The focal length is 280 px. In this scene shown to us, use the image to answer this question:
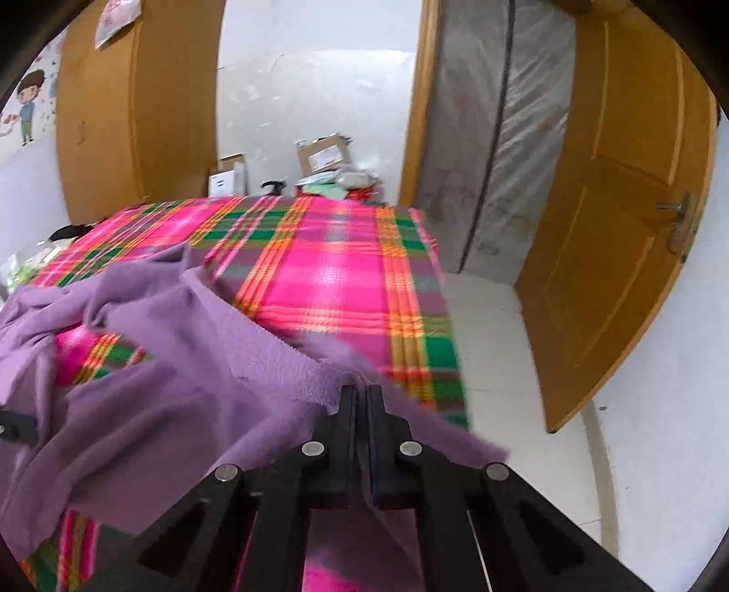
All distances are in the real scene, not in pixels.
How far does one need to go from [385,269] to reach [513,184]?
1.422 metres

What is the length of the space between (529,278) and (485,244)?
0.334 metres

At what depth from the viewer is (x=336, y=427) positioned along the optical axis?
9.0 centimetres

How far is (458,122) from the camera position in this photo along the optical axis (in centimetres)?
110.0

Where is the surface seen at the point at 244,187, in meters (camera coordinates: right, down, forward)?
(-0.589, -0.667, 1.206)

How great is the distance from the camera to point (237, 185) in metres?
1.145

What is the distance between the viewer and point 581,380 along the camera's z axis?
758 millimetres

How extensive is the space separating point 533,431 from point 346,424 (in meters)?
1.132

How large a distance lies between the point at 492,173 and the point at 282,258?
142.2cm

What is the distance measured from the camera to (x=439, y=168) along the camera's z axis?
129.0 cm

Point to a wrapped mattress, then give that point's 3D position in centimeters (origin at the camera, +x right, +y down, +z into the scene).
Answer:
(497, 137), at (70.7, -95.6, 110.1)

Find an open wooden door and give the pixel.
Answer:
[629,219]

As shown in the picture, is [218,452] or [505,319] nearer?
[218,452]

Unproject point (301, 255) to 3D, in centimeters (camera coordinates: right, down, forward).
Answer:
(-7.1, -7.8, 32.4)

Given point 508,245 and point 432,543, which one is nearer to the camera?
point 432,543

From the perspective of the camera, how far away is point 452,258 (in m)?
1.631

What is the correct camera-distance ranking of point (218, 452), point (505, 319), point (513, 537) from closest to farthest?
point (513, 537) → point (218, 452) → point (505, 319)

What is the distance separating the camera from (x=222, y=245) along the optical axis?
13.24 inches

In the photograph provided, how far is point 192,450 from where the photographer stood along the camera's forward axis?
137 mm
